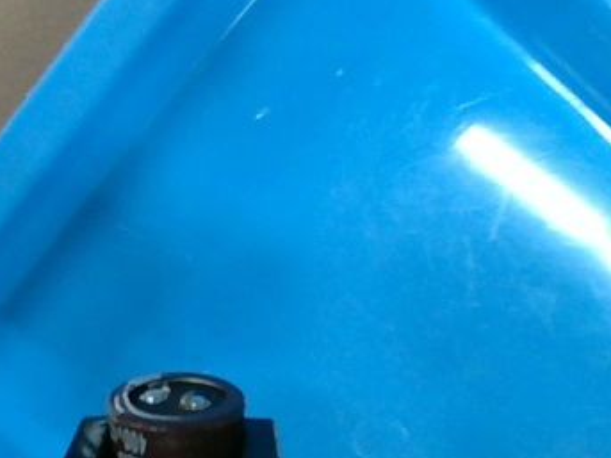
Am I right that the dark brown electrolytic capacitor at x=173, y=437 is closer to the camera than the spot at pixel x=545, y=359, or not?

yes

Give me the depth of the spot at pixel x=11, y=271. In cm, please. A rough figure will do. Spell it out.

nineteen centimetres

Is it the case that the spot at pixel x=120, y=56 is closer to the camera than the spot at pixel x=234, y=360?

yes

